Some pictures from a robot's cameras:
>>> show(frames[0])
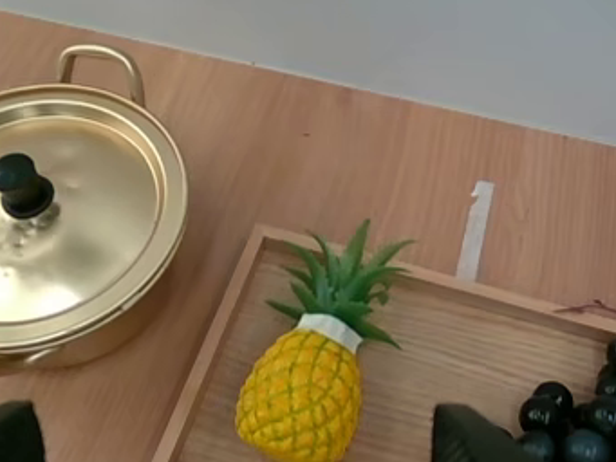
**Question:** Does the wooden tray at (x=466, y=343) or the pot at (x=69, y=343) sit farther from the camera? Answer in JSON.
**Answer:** {"answer": "wooden tray"}

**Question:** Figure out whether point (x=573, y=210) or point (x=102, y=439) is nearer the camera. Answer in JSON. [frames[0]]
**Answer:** {"answer": "point (x=102, y=439)"}

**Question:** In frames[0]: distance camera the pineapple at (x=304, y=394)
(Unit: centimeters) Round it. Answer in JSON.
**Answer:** {"answer_cm": 32}

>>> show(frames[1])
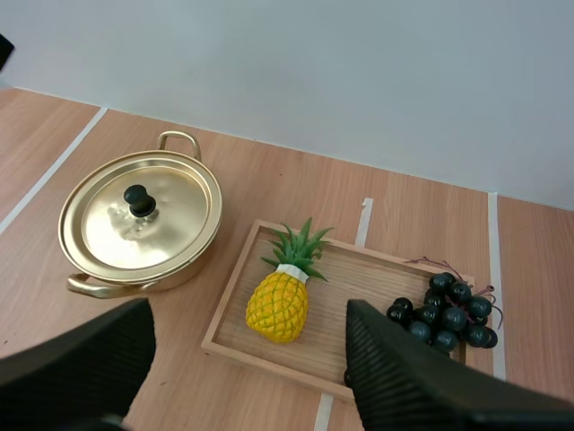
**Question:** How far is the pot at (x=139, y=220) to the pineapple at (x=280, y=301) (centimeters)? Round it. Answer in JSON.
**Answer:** {"answer_cm": 17}

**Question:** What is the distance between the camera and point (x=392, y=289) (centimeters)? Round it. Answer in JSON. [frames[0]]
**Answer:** {"answer_cm": 41}

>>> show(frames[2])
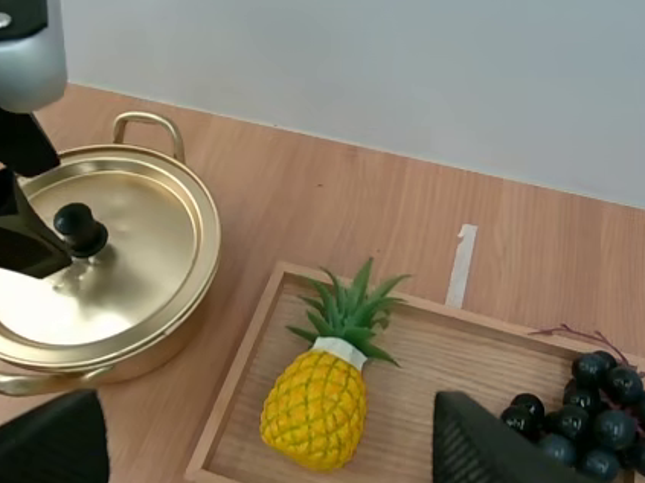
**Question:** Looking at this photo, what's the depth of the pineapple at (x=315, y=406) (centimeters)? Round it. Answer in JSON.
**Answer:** {"answer_cm": 32}

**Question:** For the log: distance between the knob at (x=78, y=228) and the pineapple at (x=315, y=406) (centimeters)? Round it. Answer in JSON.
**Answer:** {"answer_cm": 17}

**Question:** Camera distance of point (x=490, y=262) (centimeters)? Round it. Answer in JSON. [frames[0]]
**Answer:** {"answer_cm": 43}

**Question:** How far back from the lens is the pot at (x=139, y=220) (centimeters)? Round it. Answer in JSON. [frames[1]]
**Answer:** {"answer_cm": 36}

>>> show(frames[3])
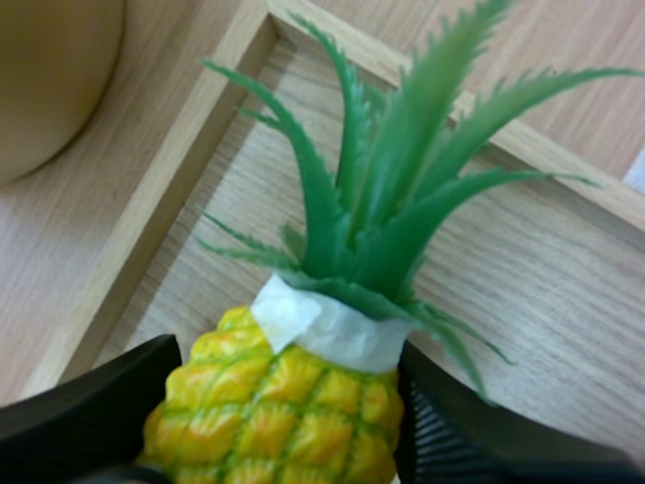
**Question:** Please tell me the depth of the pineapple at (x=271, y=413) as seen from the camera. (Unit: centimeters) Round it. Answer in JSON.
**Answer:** {"answer_cm": 7}

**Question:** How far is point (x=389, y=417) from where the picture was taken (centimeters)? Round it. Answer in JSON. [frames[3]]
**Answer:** {"answer_cm": 8}

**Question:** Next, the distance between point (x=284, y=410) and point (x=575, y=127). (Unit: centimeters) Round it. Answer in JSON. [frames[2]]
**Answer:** {"answer_cm": 30}

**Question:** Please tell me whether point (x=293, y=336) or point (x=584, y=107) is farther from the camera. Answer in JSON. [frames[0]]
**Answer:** {"answer": "point (x=584, y=107)"}

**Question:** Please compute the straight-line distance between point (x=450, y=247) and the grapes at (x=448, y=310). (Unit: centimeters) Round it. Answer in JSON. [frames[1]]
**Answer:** {"answer_cm": 13}

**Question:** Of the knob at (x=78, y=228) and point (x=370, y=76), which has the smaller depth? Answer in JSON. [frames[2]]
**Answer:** {"answer": "knob at (x=78, y=228)"}

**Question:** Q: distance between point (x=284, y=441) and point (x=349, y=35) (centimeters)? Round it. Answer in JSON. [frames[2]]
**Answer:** {"answer_cm": 29}

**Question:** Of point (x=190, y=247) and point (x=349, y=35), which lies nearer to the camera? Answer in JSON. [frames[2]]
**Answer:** {"answer": "point (x=190, y=247)"}

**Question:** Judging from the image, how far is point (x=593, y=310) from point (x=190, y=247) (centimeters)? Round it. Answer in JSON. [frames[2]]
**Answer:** {"answer_cm": 29}

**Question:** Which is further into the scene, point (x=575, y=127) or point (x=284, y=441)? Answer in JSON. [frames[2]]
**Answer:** {"answer": "point (x=575, y=127)"}

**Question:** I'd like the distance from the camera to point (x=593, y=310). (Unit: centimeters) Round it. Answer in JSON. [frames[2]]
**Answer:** {"answer_cm": 42}

